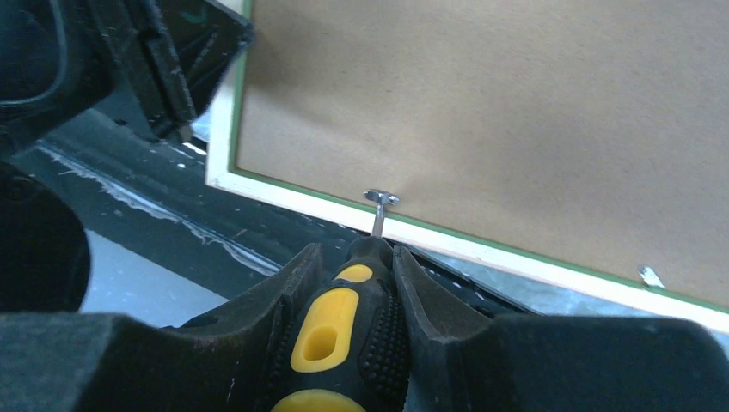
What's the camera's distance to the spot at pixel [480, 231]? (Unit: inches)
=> Somewhere near 10.0 in.
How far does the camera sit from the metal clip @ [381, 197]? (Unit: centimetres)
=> 25.0 cm, roughly.
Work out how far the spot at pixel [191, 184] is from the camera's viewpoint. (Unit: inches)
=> 11.4 in, roughly.
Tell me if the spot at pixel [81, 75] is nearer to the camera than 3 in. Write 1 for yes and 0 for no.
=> 0
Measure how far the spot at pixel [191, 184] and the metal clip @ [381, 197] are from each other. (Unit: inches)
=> They're about 6.0 in apart.
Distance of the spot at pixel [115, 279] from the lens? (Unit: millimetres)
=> 335 mm or so.
